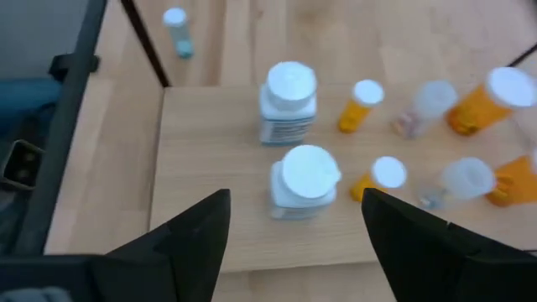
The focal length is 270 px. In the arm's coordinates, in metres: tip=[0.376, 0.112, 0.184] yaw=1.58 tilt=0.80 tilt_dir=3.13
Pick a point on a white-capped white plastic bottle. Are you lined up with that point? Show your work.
White-capped white plastic bottle: pixel (437, 97)
Spot straight below the gripper: (277, 243)
Gap right in the image ≈ 0.145 m
Gap up in the image ≈ 0.121 m
Image right, in the arm's axes = (cos(yaw), sin(yaw)) = (cos(1.58), sin(1.58)) = (-0.009, 1.000)
Image up, in the arm's axes = (-sin(yaw), cos(yaw)) = (-1.000, -0.009)
Move = gap right * image right + gap up * image up = 0.145 * (-0.009, 1.000) + 0.121 * (-1.000, -0.009) = (-0.122, 0.144) m
Target = tip + move = (0.376, 0.112) + (-0.122, 0.144) = (0.254, 0.256) m
Length of the move = sqrt((-0.122)^2 + 0.144^2) = 0.189 m
Lined up (within 0.02 m)? 0.189 >= 0.02, so no
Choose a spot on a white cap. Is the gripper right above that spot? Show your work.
White cap: pixel (310, 170)
Spot straight below the gripper: (277, 243)
Gap right in the image ≈ 0.019 m
Gap up in the image ≈ 0.038 m
Image right, in the arm's axes = (cos(yaw), sin(yaw)) = (cos(1.58), sin(1.58)) = (-0.009, 1.000)
Image up, in the arm's axes = (-sin(yaw), cos(yaw)) = (-1.000, -0.009)
Move = gap right * image right + gap up * image up = 0.019 * (-0.009, 1.000) + 0.038 * (-1.000, -0.009) = (-0.038, 0.019) m
Target = tip + move = (0.376, 0.112) + (-0.038, 0.019) = (0.338, 0.131) m
Length of the move = sqrt((-0.038)^2 + 0.019^2) = 0.042 m
Lined up (within 0.02 m)? 0.042 >= 0.02, so no
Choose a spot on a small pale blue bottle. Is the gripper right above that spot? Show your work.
Small pale blue bottle: pixel (174, 18)
Spot straight below the gripper: (277, 243)
Gap right in the image ≈ -0.126 m
Gap up in the image ≈ 0.259 m
Image right, in the arm's axes = (cos(yaw), sin(yaw)) = (cos(1.58), sin(1.58)) = (-0.009, 1.000)
Image up, in the arm's axes = (-sin(yaw), cos(yaw)) = (-1.000, -0.009)
Move = gap right * image right + gap up * image up = -0.126 * (-0.009, 1.000) + 0.259 * (-1.000, -0.009) = (-0.258, -0.128) m
Target = tip + move = (0.376, 0.112) + (-0.258, -0.128) = (0.118, -0.016) m
Length of the move = sqrt((-0.258)^2 + (-0.128)^2) = 0.288 m
Lined up (within 0.02 m)? 0.288 >= 0.02, so no
